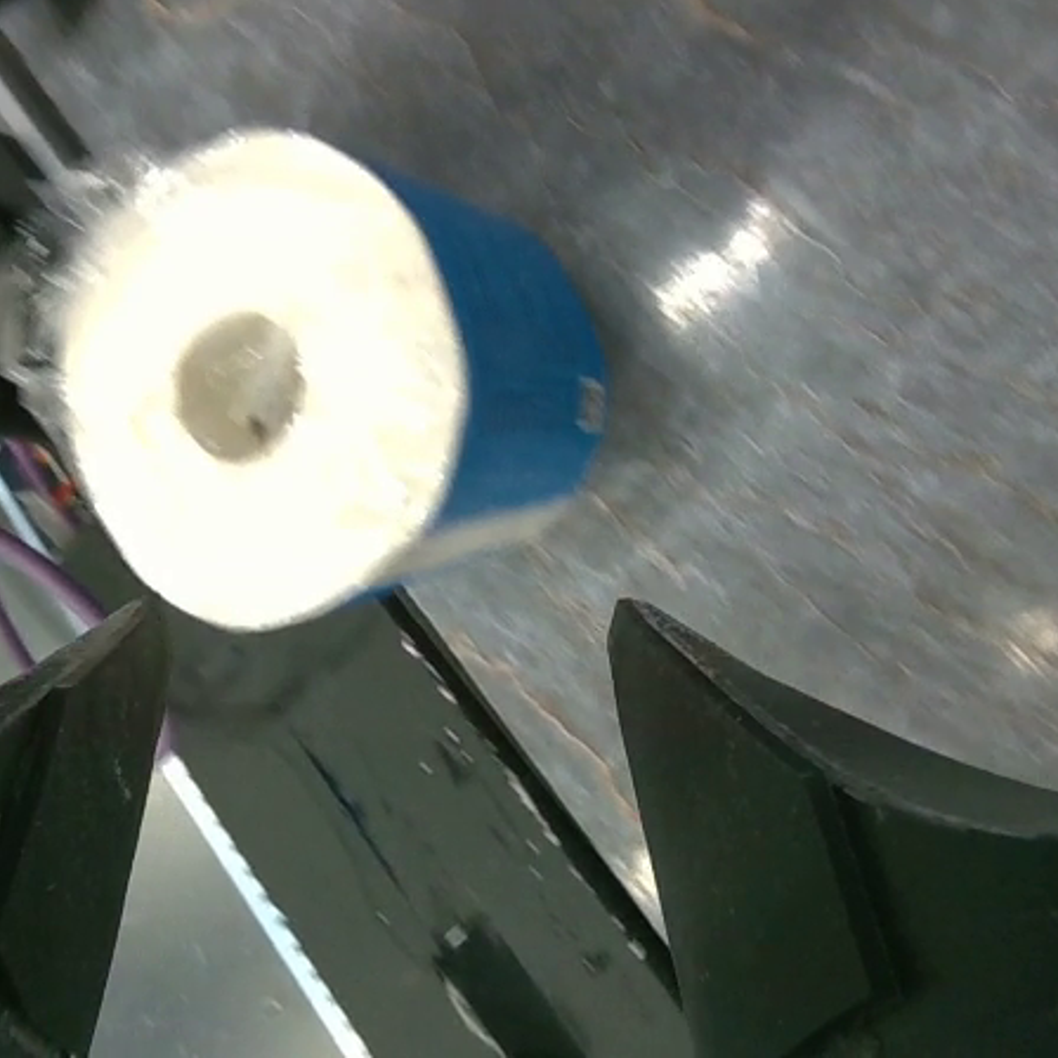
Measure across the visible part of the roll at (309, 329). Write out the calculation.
Actual size ~ 10.2 cm
Endpoints: (238, 133), (400, 577)
Size in pixels = sqrt((400 - 238)**2 + (577 - 133)**2) = 473 px
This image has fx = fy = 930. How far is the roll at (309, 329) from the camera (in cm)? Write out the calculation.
Distance from the camera = focal length * actual size / size in pixels = 930 * 10.2 / 473 = 20.1 cm
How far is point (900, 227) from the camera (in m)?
0.230
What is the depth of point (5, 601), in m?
0.406
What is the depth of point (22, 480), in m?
0.393
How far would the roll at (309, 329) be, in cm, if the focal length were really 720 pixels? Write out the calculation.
Distance from the camera = focal length * actual size / size in pixels = 720 * 10.2 / 473 = 15.5 cm
